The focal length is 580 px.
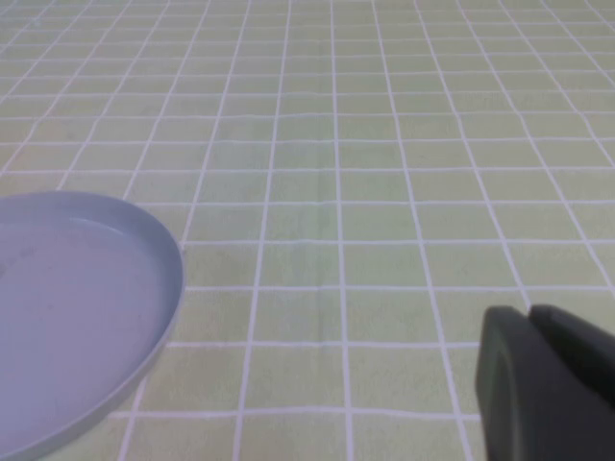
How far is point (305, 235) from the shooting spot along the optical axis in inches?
14.15

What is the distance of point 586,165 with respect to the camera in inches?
16.20

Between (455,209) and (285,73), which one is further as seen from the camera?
(285,73)

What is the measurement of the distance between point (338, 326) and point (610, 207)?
0.20m

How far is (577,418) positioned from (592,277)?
282mm

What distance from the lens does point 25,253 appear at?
1.141ft

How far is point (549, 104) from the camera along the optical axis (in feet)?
1.57

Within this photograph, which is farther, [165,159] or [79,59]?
[79,59]

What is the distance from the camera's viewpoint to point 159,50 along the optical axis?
57.5cm

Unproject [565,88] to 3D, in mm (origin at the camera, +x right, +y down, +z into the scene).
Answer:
(221, -131, 500)

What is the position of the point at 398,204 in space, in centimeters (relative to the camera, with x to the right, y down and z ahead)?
(6.1, -2.6, 38.2)

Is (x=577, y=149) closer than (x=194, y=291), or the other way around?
(x=194, y=291)

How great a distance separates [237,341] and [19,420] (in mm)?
104

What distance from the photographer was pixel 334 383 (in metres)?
0.28

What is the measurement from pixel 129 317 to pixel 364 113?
261mm

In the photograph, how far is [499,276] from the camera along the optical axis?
1.081 ft

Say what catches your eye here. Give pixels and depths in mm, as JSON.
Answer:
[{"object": "grey-blue plate", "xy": [77, 307], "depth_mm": 314}]

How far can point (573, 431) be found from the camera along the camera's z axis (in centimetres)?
7.2
